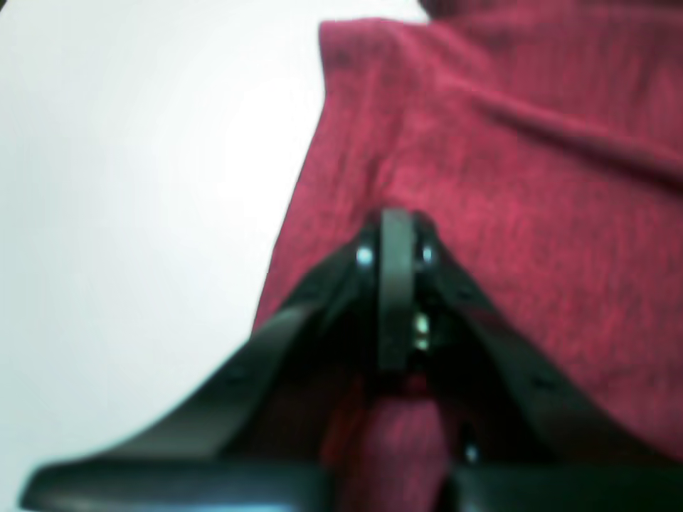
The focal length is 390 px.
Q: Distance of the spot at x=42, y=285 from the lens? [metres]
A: approximately 0.173 m
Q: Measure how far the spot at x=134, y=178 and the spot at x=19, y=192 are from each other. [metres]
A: approximately 0.069 m
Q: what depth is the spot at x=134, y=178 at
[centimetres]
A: approximately 17.3 cm
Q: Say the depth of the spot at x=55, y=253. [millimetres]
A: approximately 177 mm
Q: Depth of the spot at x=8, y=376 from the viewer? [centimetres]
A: approximately 16.2 cm
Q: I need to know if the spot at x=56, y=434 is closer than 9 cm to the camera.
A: no
